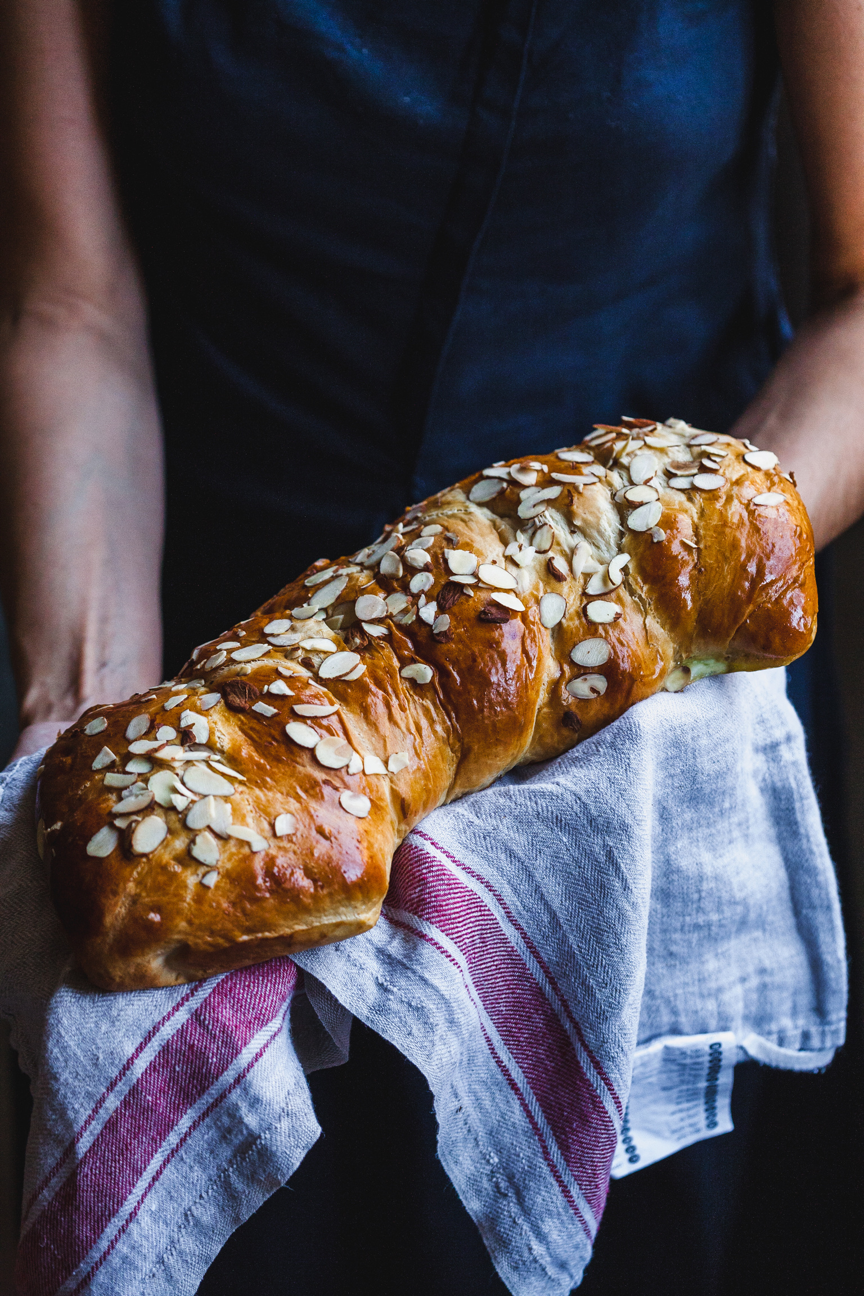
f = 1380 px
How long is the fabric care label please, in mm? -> around 70 mm
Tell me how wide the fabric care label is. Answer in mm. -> around 43 mm
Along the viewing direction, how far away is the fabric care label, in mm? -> around 519 mm
